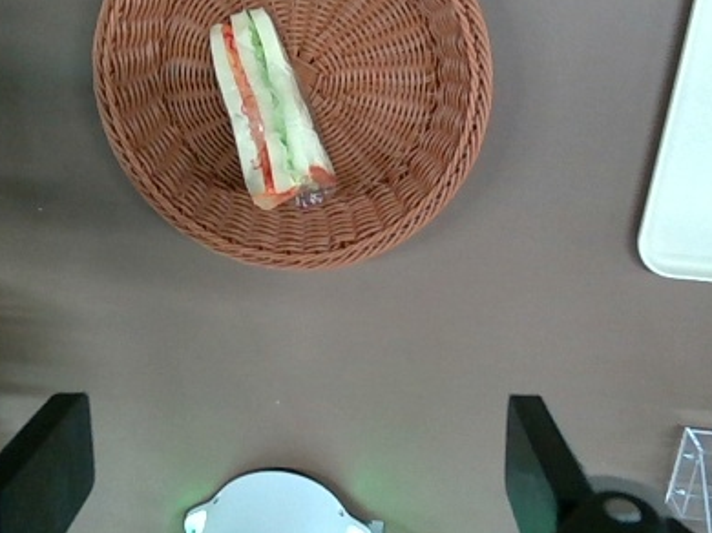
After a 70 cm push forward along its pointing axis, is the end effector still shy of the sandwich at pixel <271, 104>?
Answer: No
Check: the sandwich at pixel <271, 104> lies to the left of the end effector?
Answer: Yes
